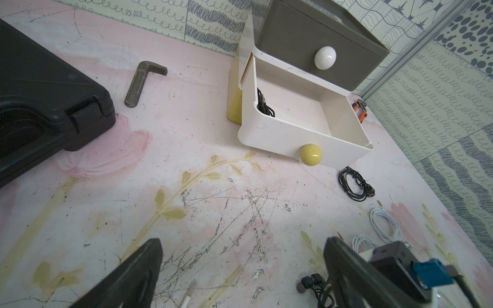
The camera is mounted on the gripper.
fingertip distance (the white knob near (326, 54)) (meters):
0.260
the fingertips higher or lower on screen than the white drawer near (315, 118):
lower
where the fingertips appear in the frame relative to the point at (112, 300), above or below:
above
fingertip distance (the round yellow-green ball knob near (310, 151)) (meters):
0.172
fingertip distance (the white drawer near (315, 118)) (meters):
0.311
